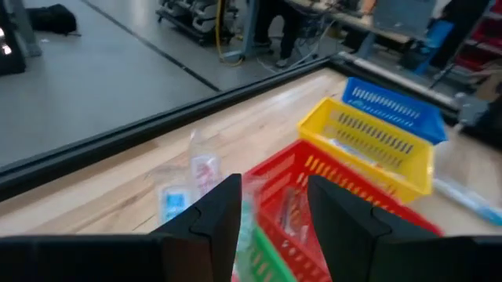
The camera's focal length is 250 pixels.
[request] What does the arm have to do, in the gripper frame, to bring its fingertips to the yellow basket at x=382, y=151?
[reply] 17.2 cm right, then 7.8 cm down, then 23.6 cm forward
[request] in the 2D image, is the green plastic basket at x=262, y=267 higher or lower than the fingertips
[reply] Lower
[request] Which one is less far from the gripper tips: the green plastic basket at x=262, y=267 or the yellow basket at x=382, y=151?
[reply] The green plastic basket
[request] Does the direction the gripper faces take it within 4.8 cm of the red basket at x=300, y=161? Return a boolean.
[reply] False
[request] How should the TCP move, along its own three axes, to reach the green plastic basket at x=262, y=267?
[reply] 0.4 cm left, then 8.3 cm down, then 3.6 cm forward
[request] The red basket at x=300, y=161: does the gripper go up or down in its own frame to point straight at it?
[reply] Down
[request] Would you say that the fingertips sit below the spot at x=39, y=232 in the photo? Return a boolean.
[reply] False
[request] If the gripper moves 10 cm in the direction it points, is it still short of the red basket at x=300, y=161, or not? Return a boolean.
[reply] True
